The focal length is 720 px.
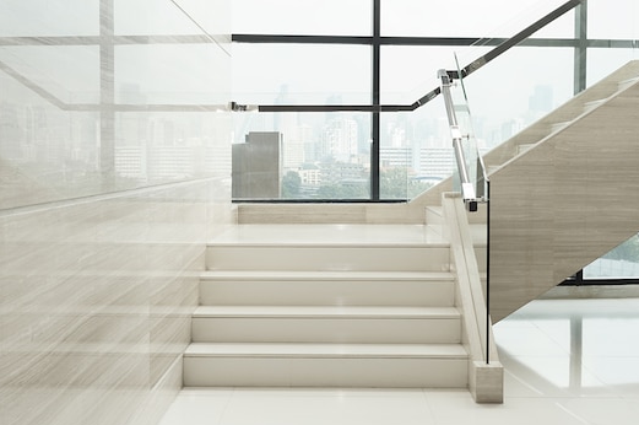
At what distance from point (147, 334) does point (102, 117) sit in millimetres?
1162

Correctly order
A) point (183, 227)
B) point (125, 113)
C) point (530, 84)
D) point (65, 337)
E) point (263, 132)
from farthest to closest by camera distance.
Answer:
1. point (263, 132)
2. point (530, 84)
3. point (183, 227)
4. point (125, 113)
5. point (65, 337)

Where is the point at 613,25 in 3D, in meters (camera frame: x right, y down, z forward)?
(1.97, -1.25, 4.81)

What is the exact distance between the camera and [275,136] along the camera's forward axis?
679 cm

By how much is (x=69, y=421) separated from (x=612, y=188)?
365cm

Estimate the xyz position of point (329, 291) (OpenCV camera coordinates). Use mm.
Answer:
(63, 507, 4657)

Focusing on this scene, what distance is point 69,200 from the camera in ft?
7.78

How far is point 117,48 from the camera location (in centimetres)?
289

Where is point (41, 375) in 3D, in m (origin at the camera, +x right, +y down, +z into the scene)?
(-0.81, 0.47, 2.13)

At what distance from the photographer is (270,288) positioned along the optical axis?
4670 millimetres

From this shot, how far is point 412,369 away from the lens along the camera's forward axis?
412 cm

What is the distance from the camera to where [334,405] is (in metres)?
3.79

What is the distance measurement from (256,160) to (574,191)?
309 cm

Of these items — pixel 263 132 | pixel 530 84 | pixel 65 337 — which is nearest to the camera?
pixel 65 337

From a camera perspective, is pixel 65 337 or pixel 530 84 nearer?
pixel 65 337

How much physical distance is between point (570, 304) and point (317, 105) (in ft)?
10.1

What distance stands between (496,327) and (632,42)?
2382 mm

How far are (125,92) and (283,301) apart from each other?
6.69ft

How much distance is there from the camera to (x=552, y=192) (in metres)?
4.71

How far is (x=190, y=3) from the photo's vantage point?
4442 mm

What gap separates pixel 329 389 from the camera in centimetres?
406

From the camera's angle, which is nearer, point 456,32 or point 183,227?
point 183,227
